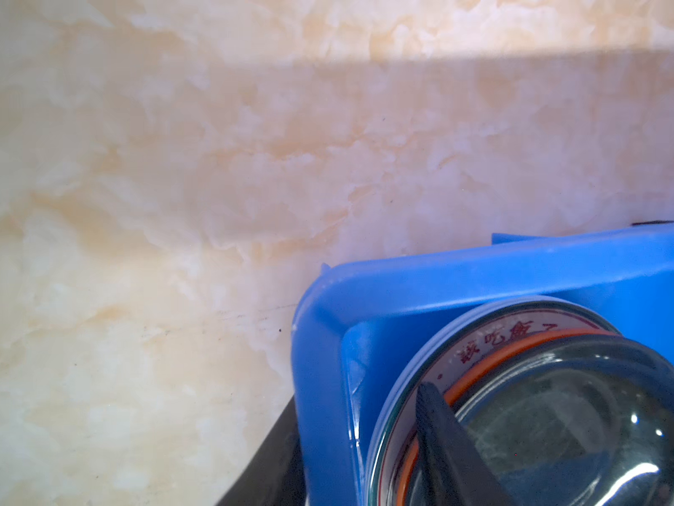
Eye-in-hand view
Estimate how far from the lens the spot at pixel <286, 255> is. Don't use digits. Sixteen centimetres.
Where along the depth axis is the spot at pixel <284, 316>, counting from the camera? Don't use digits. Sixteen centimetres.
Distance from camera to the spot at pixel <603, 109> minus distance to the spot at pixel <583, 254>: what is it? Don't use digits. Nine centimetres.
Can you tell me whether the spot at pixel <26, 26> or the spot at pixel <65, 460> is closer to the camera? The spot at pixel <26, 26>.
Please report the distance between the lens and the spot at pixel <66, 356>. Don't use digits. Sixteen centimetres.
